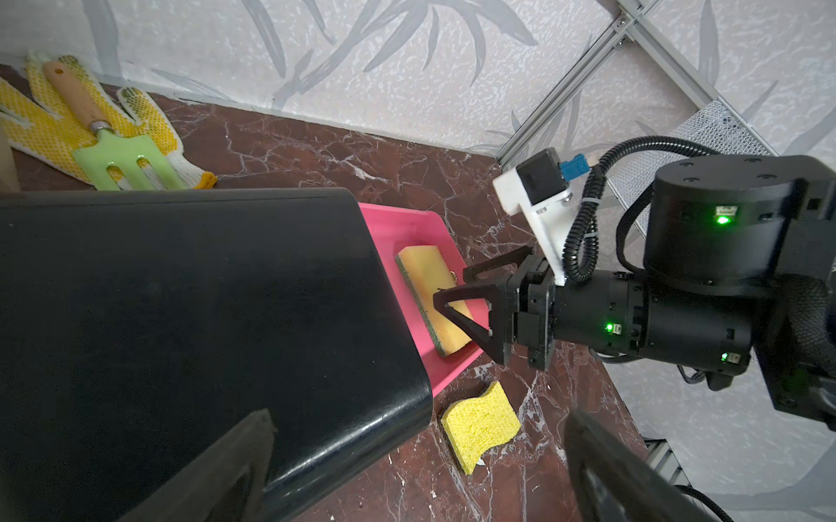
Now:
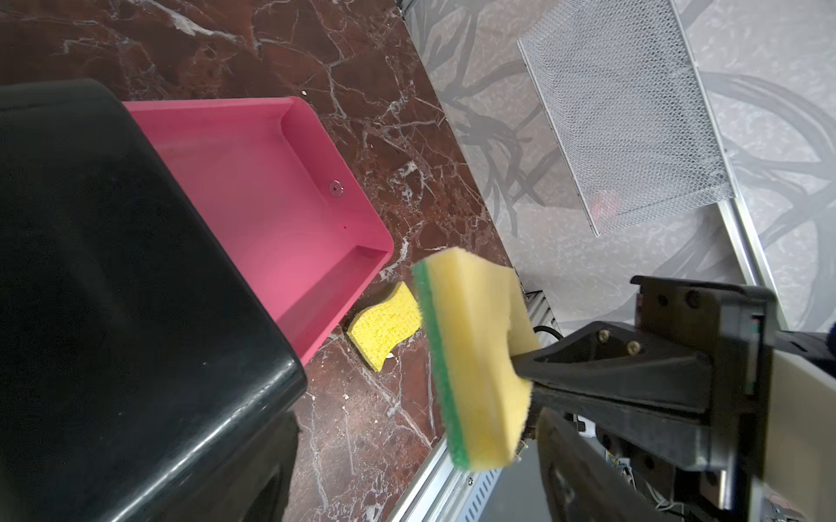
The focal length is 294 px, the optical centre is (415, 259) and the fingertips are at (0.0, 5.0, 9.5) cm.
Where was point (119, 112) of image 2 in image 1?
[355, 204]
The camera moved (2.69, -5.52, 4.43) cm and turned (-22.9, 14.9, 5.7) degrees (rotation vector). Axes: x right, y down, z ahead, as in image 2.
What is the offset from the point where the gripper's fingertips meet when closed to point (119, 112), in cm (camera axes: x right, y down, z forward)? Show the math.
Match in image 1: (355, 204)
Lens distortion: small
Corrected for the turn = (355, 204) rotated by (22.9, -14.9, -5.7) degrees = (233, 62)
Shift in x = 233 - 119 = 114 px
Pixels from centre = 233 - 415 = -182 px
Depth = (focal length * move right - pixels from centre * move ahead) / shift = (294 * 2.69 - (-182) * 4.43) / 114 = (790.86 - (-806.26)) / 114 = 1597.12 / 114 = 14.0 cm
Right of the camera ~ -14.2 cm
Down from the camera ~ -6.6 cm
Offset = (right, down, depth) - fingertips = (-14.2, -6.6, 14.0) - (0.0, 5.0, 9.5) = (-14.2, -11.6, 4.5) cm
Would closing now pinch that exact spot? no
